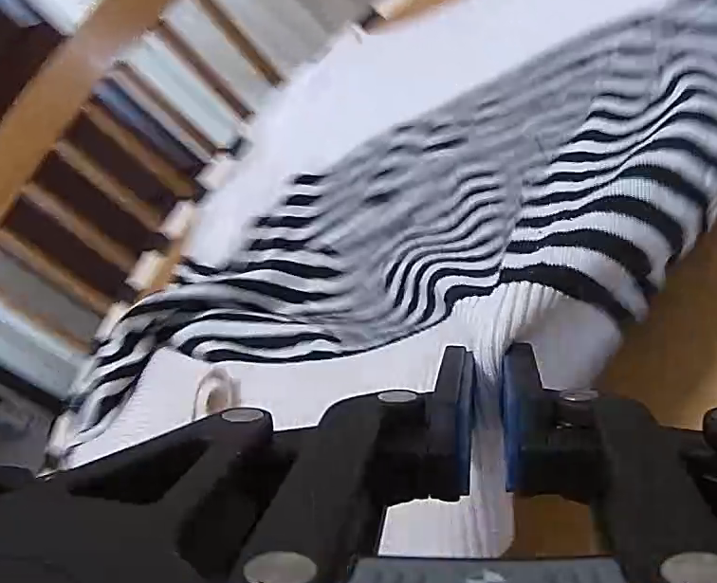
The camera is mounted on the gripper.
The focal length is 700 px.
[request] Estimate how far from the lens the spot at column 273, row 143 is.
[A] 0.280 meters [B] 0.493 meters [C] 0.159 meters
[reply] [B]
[request] Which is further off, the spot at column 668, row 391 or the spot at column 321, row 573?
[A] the spot at column 668, row 391 [B] the spot at column 321, row 573
[reply] [A]
[request] depth from camera for the spot at column 370, row 427
[A] 0.092 meters [B] 0.064 meters [C] 0.044 meters [D] 0.132 meters
[reply] [A]
[request] Between the spot at column 256, row 9 and the spot at column 251, row 138, which is at greater depth?
[A] the spot at column 256, row 9 [B] the spot at column 251, row 138
[reply] [A]
[request] What's the depth of the spot at column 29, row 108 in this frame?
[A] 0.699 meters [B] 0.388 meters
[reply] [A]
